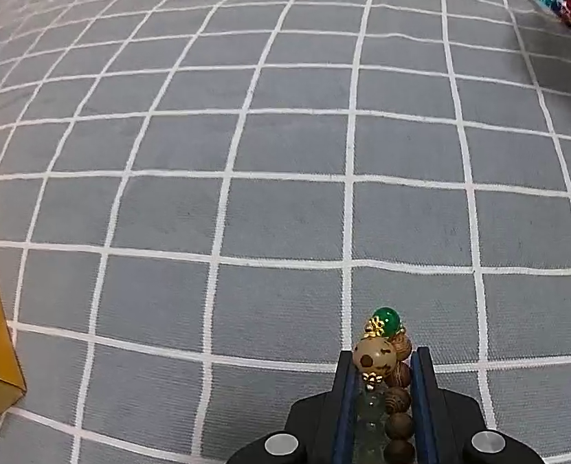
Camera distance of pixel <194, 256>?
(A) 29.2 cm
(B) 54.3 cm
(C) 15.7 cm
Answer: C
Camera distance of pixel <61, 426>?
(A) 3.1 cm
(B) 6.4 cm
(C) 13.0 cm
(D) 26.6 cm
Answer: C
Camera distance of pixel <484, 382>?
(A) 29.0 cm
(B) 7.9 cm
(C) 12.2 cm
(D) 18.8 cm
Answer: C
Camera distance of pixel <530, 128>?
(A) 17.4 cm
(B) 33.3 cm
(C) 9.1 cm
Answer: A
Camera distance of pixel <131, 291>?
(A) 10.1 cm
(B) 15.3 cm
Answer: B
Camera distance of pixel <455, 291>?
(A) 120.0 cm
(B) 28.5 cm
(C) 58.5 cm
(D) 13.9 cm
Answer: D
